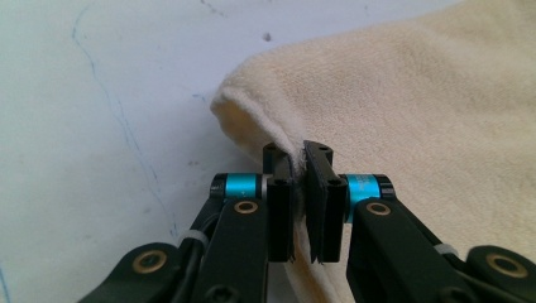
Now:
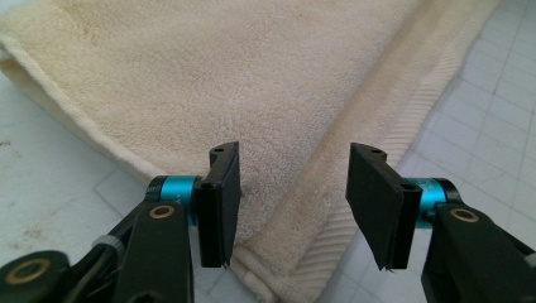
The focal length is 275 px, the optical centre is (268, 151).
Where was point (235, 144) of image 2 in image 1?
moved
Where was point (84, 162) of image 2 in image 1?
out of view
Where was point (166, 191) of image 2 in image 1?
on the gripper
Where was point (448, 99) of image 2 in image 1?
out of view
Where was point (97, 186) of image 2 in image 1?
out of view
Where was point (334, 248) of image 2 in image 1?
out of view
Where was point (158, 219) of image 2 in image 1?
on the gripper
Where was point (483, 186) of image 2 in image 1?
out of view
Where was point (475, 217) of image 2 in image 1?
on the gripper
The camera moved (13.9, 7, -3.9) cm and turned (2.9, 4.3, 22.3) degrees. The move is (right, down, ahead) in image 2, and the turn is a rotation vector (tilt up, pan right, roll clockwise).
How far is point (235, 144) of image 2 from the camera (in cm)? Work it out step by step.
Match in image 1: it moved, so can't triangulate
Depth ≈ 10.1 cm
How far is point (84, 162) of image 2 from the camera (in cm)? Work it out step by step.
Match in image 1: out of view, so can't triangulate
Depth ≈ 13.2 cm
